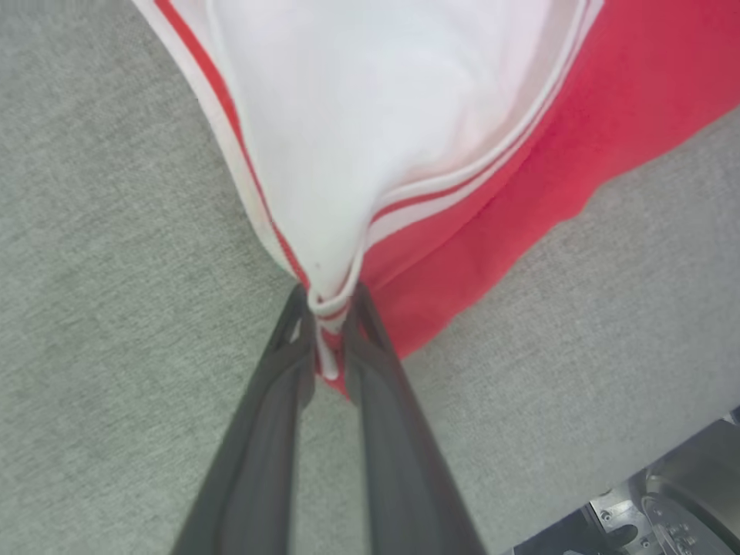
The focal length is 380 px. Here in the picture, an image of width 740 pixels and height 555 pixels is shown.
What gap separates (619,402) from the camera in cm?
15.1

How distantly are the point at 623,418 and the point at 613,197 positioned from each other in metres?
0.09

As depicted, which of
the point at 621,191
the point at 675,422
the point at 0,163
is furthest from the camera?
the point at 675,422

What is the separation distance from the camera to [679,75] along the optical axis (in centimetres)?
12.1

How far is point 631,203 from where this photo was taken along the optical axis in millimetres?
132

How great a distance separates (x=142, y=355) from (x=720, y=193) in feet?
0.68

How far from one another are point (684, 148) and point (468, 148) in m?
0.08

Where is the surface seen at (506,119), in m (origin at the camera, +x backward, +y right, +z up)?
(-0.114, 0.041, 0.048)

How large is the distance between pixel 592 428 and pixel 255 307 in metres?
0.14

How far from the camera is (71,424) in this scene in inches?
4.43

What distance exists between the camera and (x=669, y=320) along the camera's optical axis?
147 millimetres

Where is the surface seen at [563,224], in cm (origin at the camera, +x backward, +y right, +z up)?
(-12.9, 6.5, 1.8)

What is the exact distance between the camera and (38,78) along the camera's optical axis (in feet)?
0.32

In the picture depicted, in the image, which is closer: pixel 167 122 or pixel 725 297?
pixel 167 122

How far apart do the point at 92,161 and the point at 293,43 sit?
0.224 feet

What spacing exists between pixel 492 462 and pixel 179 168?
5.91 inches

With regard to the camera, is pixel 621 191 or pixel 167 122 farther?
pixel 621 191

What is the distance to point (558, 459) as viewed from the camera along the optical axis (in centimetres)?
15.0

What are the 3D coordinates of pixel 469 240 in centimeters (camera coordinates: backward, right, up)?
(-12.3, 3.2, 1.2)

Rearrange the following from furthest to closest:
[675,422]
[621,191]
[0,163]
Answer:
[675,422]
[621,191]
[0,163]

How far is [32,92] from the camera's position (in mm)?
97

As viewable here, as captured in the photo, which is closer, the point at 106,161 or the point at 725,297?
the point at 106,161

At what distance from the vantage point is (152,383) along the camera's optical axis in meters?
0.11
